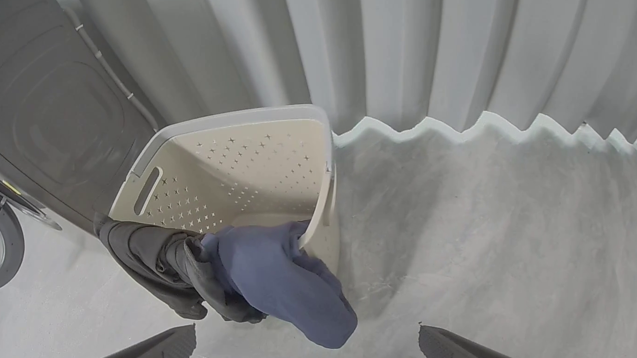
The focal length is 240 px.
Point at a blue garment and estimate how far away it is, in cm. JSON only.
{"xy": [259, 263], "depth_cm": 24.1}
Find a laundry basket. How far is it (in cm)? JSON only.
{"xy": [253, 167], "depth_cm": 53.0}
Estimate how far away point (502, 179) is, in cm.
59.6
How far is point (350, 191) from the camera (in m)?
0.70
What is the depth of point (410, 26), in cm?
46.1
